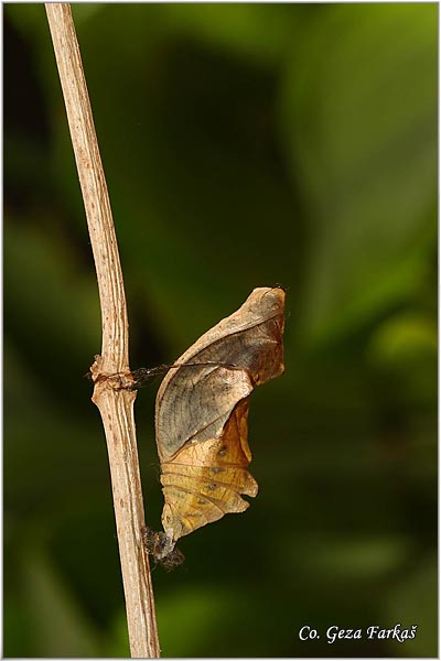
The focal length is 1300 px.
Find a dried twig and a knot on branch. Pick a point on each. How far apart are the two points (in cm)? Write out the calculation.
Dried twig: pixel (113, 338), depth ≈ 15.8 cm
Knot on branch: pixel (110, 377), depth ≈ 15.9 cm
Offset in the image plane ≈ 0.5 cm
Depth offset = 15.9 - 15.8 = 0.1 cm
Straight-line distance = √(offset in the image plane² + depth offset²) = √(0.5² + 0.1²) = 0.5 cm
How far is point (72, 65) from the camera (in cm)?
15.9
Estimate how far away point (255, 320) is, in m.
0.173
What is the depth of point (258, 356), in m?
0.173
